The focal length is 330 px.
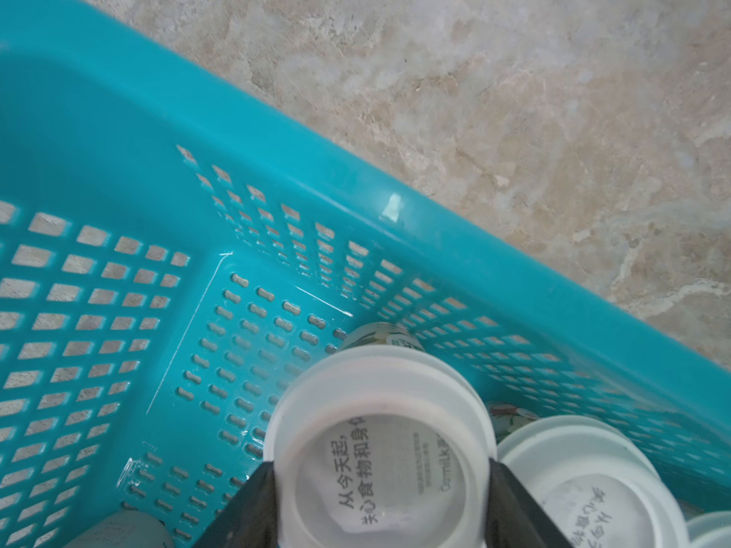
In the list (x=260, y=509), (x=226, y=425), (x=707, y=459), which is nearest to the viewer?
(x=260, y=509)

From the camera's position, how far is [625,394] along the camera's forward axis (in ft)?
0.30

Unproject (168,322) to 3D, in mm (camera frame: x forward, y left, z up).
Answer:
(179, 103, -24)

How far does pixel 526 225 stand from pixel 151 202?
0.613 feet

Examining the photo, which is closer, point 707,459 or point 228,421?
point 707,459

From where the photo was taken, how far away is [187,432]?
0.18 metres

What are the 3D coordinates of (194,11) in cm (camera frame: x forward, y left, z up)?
(19.6, 9.5, 13.8)

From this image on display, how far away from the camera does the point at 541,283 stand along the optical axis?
0.259 feet

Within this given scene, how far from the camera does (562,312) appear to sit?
0.08 metres

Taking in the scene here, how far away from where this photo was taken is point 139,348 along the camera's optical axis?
173 mm

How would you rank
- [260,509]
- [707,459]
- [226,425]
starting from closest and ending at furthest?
[260,509]
[707,459]
[226,425]

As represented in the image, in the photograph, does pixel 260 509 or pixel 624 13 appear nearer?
pixel 260 509

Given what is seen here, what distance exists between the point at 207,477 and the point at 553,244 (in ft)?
0.76

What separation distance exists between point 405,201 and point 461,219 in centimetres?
1.4

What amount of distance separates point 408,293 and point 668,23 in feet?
0.78

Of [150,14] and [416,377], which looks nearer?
[416,377]

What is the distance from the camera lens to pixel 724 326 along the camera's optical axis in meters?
0.18

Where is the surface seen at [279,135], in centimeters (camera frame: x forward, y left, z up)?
(7.9, 2.0, 3.0)

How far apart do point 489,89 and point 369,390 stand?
18.6 cm

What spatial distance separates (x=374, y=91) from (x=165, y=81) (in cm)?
13.8

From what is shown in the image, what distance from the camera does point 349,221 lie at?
0.271ft

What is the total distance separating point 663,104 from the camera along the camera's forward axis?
0.19m

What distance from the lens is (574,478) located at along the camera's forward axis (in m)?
0.10
